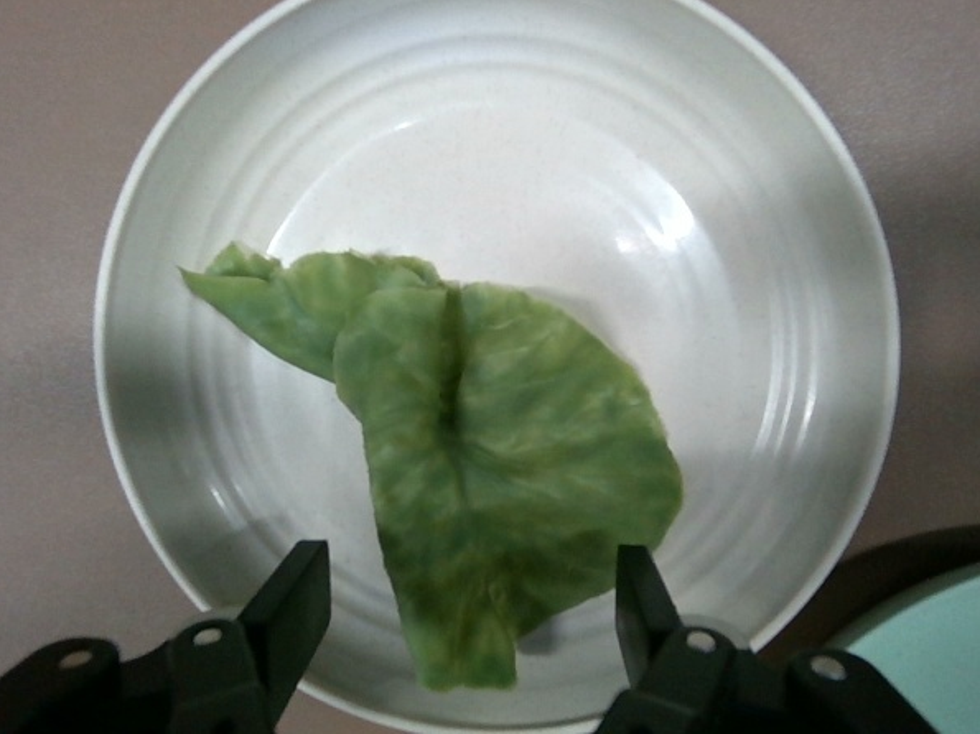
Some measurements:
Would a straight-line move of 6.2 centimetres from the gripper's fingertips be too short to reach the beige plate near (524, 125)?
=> Yes
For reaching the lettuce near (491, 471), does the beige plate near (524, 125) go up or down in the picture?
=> down
